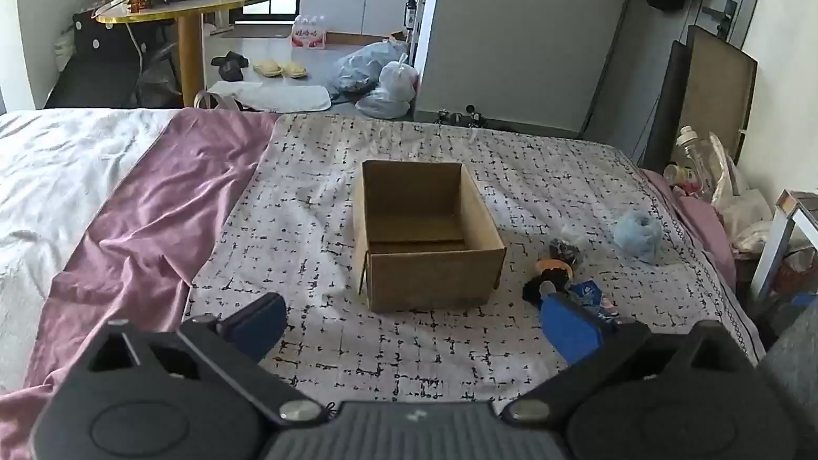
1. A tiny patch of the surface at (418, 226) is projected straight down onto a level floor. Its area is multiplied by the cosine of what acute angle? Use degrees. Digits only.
2
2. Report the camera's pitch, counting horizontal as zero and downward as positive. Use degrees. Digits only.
41
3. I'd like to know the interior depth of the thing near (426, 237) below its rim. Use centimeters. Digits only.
10.0
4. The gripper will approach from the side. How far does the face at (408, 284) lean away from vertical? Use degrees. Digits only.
2
